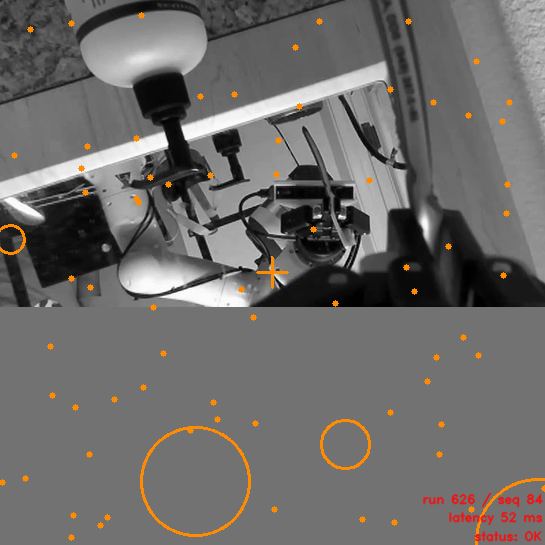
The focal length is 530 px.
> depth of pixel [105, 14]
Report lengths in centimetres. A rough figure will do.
28 cm
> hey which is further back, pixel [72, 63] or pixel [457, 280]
pixel [72, 63]
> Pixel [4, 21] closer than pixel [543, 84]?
no
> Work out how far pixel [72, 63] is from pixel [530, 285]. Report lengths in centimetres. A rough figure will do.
40 cm
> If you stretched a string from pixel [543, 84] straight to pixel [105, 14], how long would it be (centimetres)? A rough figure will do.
30 cm
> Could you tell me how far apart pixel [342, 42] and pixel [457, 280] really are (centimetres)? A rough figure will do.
30 cm
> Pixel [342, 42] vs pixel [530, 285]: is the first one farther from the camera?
yes
